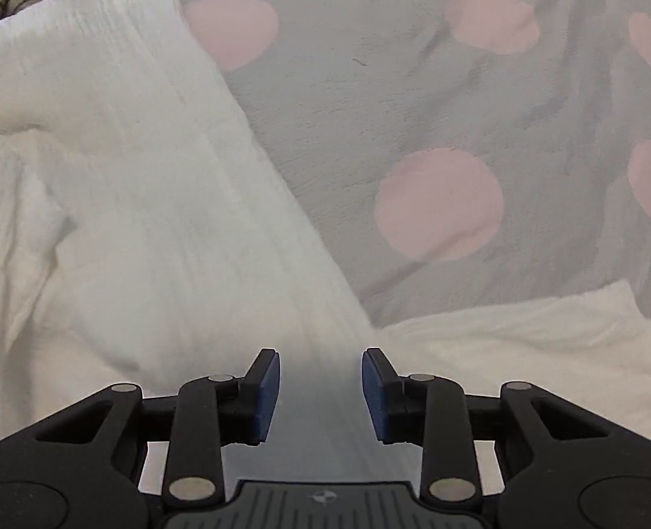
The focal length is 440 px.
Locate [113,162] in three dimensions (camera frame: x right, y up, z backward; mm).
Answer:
(-120, 58, -229)

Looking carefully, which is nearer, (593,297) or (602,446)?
(602,446)

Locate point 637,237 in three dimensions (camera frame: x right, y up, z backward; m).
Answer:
(0.215, 0.019, -0.254)

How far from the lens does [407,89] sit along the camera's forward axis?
0.254 metres

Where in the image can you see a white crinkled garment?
[132, 191]

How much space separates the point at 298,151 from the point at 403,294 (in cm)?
9.7

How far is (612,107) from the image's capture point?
0.269 metres

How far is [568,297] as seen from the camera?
0.748 feet

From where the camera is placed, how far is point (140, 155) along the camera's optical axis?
0.233 m

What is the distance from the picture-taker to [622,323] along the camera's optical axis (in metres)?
0.220

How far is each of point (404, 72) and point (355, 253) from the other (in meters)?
0.119

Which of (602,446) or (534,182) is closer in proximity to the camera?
(602,446)

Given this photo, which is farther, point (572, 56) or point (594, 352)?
point (572, 56)

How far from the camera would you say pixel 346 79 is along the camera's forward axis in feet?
0.826

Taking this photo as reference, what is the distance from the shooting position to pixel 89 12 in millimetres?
231

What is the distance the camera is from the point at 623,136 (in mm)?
266

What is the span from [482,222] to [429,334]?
0.250ft

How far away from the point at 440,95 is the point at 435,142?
33 millimetres
